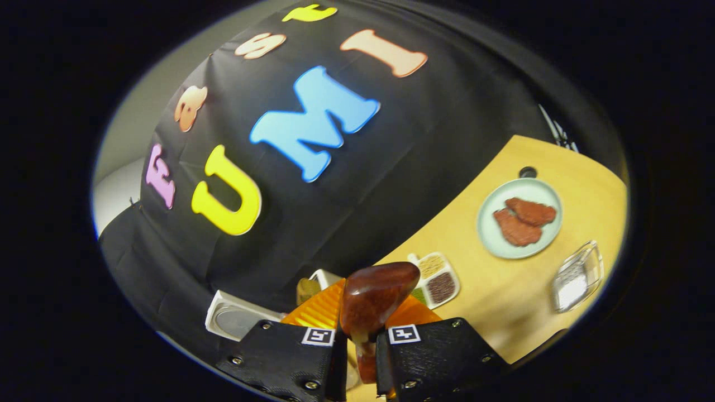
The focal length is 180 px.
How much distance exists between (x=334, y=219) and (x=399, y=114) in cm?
43.6

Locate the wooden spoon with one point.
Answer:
(373, 298)

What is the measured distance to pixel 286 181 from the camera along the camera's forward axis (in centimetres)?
54.2

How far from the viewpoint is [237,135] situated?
1.542ft

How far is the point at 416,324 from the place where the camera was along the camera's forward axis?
0.067 m

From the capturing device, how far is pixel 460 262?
1.121 feet

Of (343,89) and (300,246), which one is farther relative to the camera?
(300,246)

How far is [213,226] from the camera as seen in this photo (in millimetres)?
568

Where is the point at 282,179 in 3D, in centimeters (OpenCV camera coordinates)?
(-24.5, -9.3, 53.9)

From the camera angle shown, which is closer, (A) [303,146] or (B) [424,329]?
(B) [424,329]

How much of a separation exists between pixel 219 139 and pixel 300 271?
0.665m

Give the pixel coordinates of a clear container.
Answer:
(578, 276)

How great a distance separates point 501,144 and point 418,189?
0.407m

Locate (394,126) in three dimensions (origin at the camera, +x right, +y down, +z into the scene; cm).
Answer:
(10.7, -27.0, 49.1)

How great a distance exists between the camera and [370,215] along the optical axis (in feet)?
1.943

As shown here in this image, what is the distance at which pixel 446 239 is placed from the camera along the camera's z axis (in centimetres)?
42.3

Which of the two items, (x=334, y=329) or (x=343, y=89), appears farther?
(x=343, y=89)

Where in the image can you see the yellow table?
[530, 312]

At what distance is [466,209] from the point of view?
0.427m

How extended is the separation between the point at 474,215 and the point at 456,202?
0.092m

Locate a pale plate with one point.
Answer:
[550, 192]
